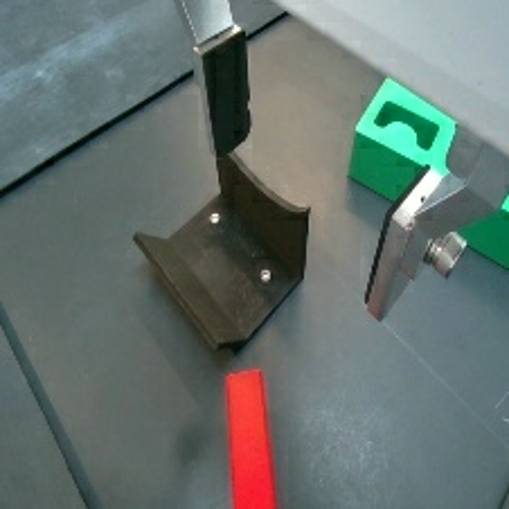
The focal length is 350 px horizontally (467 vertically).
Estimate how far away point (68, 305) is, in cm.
32.9
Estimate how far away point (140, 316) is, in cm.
32.5
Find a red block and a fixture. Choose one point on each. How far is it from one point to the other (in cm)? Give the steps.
Red block: pixel (255, 467), depth: about 20.9 cm
Fixture: pixel (230, 260), depth: about 34.4 cm
Gap in the image plane: about 10.3 cm
Depth gap = 34.4 - 20.9 = 13.5 cm
Distance = sqrt(gap in the image plane^2 + depth gap^2) = sqrt(10.3^2 + 13.5^2) = 17.0 cm
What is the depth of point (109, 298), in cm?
33.2
